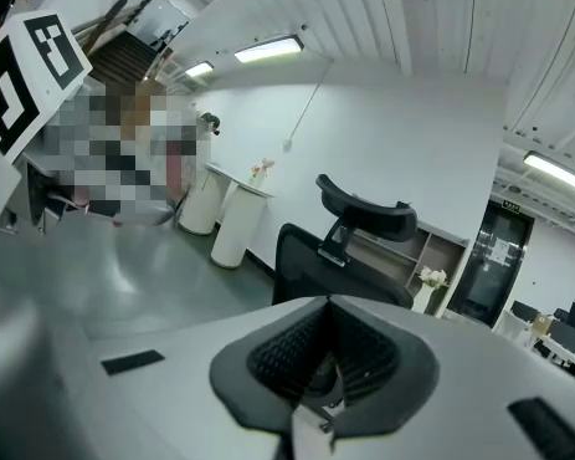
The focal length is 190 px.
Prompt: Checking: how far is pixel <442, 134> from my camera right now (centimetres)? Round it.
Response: 104 cm

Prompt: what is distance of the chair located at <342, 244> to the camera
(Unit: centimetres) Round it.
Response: 49 cm

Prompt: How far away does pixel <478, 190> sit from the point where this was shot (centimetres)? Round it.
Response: 88 cm

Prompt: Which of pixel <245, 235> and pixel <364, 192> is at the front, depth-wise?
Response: pixel <364, 192>

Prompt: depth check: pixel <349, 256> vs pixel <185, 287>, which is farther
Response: pixel <185, 287>

